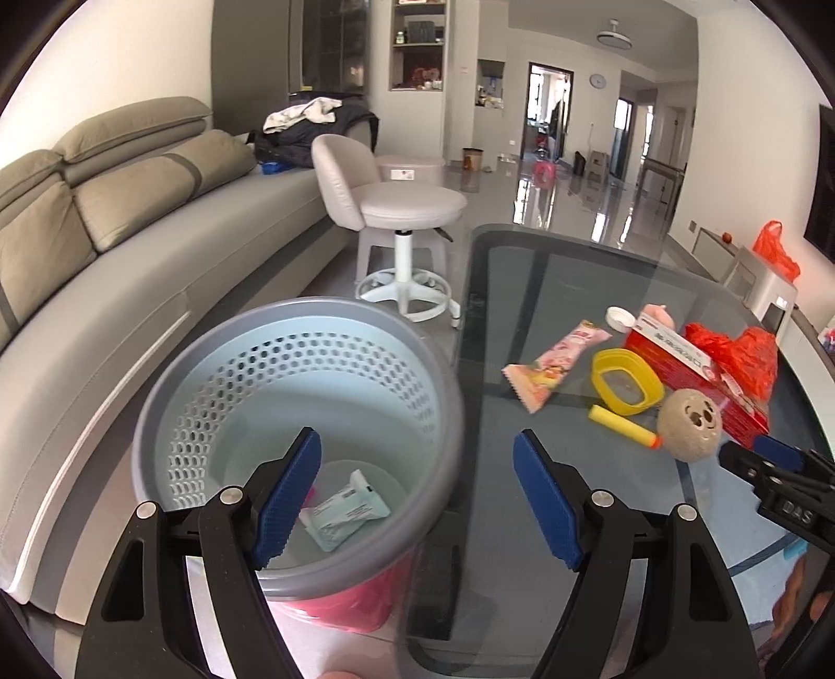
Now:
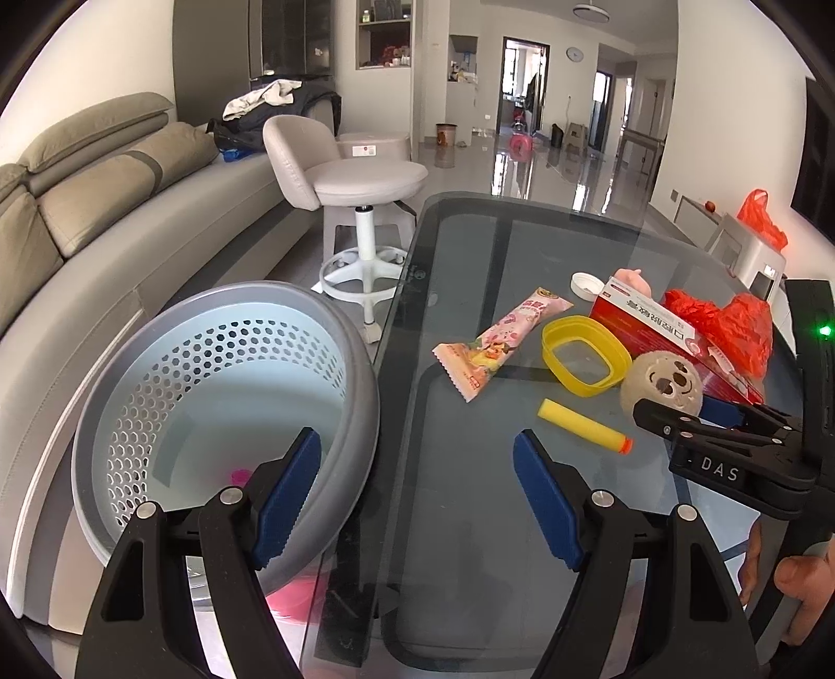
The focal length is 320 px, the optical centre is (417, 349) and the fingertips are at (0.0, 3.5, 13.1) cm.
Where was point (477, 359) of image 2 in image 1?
[539, 378]
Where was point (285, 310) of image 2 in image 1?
[359, 325]
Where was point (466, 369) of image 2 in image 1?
[531, 386]
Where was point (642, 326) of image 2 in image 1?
[667, 355]
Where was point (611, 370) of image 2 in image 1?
[646, 395]
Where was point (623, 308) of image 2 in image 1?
[652, 340]
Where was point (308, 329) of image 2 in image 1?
[384, 345]
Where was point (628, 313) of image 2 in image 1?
[655, 343]
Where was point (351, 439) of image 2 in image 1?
[439, 445]
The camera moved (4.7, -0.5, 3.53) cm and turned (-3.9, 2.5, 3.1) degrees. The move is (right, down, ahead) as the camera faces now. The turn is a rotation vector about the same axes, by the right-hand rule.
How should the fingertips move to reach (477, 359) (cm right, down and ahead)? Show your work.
Match in image 1: (539, 378)
Lens distortion: too large to triangulate
Depth by eye ~ 21.6 cm
Right of the camera = (x - centre x) * depth / focal length = (477 - 417) * 21.6 / 320 = 4.0 cm
Down from the camera = (y - centre y) * depth / focal length = (359 - 349) * 21.6 / 320 = 0.7 cm
Offset = (right, down, depth) - fingertips = (4.0, 0.7, 21.6) - (0.0, 3.5, 13.1) = (4.0, -2.8, 8.5) cm
Is that point where the fingertips would close? no
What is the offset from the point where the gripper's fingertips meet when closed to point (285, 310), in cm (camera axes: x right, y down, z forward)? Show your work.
Match in image 1: (359, 325)
Lens distortion: too large to triangulate
Depth by eye ~ 25.6 cm
Right of the camera ~ -11.3 cm
Down from the camera ~ -3.3 cm
Offset = (right, down, depth) - fingertips = (-11.3, -3.3, 25.6) - (0.0, 3.5, 13.1) = (-11.3, -6.8, 12.5) cm
Is that point where the fingertips would close? no
